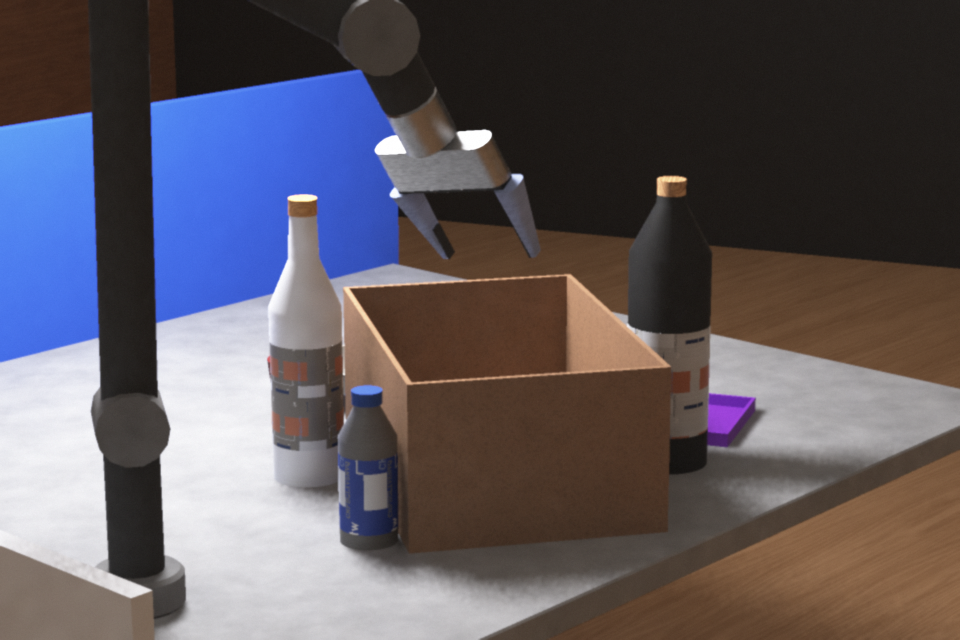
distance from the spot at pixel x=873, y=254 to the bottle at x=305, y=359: 3.74 m
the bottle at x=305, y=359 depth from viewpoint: 2.25 m
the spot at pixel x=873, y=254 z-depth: 5.79 m
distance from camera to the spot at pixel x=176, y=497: 2.26 m
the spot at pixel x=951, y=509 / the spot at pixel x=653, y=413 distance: 1.97 m
